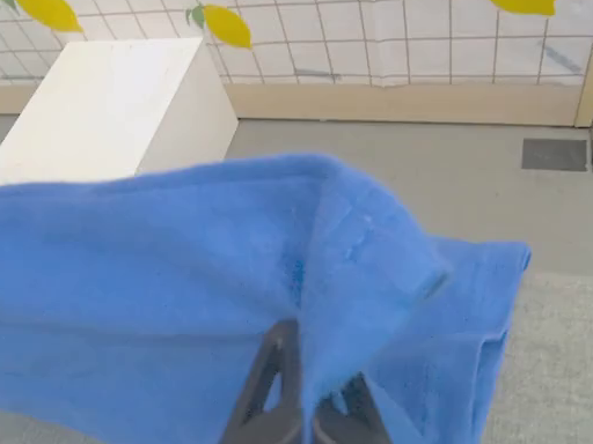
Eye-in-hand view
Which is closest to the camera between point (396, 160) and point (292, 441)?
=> The nearer one is point (292, 441).
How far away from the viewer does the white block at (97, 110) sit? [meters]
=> The depth is 0.737 meters.
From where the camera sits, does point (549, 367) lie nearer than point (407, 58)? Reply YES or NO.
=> YES
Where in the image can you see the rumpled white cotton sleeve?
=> This photo doesn't show any rumpled white cotton sleeve.
